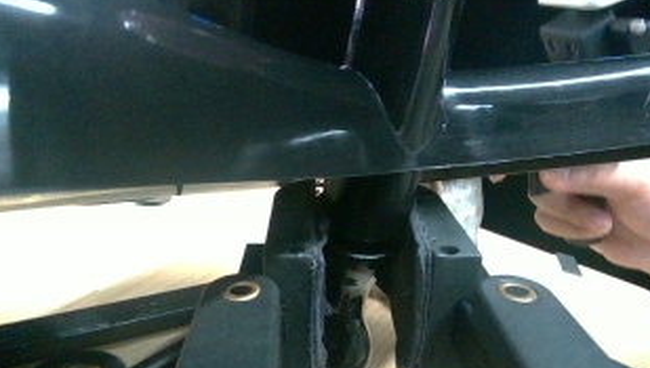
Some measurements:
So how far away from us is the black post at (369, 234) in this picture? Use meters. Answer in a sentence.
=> Along the camera's viewing axis, the black post at (369, 234) is 0.092 m out.
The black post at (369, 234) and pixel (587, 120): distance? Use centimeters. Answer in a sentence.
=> From the black post at (369, 234) to pixel (587, 120) it is 4.8 cm.
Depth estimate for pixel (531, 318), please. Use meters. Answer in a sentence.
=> The estimated depth of pixel (531, 318) from the camera is 0.066 m.
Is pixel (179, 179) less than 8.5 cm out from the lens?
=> Yes.
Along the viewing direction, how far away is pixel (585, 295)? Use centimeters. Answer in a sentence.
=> The distance between the lens and pixel (585, 295) is 46.9 cm.
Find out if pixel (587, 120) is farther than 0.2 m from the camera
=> No.
